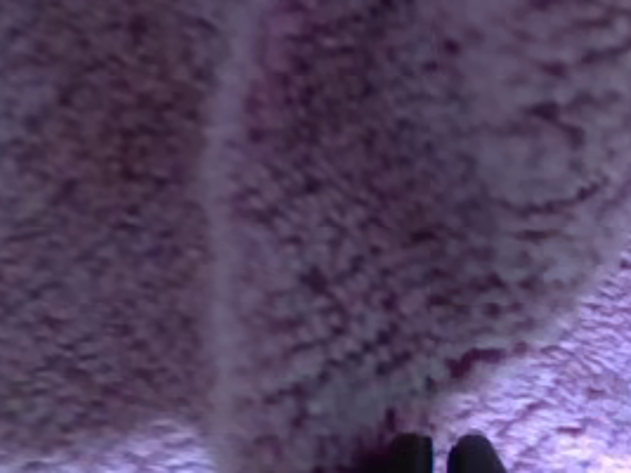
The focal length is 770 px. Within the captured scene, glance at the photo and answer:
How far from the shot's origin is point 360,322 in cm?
8.8

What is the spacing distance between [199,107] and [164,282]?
19mm

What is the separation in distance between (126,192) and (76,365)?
0.066 feet

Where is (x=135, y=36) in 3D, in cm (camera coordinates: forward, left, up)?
(7.7, 1.7, 2.0)

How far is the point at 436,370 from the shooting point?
0.092 metres

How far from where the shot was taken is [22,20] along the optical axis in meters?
0.076

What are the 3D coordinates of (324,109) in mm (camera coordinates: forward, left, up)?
(82, -1, 13)

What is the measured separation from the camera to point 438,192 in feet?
0.279

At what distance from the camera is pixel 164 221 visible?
0.272ft

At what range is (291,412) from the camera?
9.0 centimetres

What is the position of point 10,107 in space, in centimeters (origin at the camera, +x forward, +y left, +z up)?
(7.9, 2.9, 1.3)

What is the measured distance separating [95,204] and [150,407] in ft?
0.079

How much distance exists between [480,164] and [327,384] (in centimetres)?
3.1

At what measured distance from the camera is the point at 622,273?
0.090 m

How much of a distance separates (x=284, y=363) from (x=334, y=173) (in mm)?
22

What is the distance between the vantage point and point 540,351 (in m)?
0.093

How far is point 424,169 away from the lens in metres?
0.084

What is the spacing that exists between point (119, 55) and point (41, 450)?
44mm
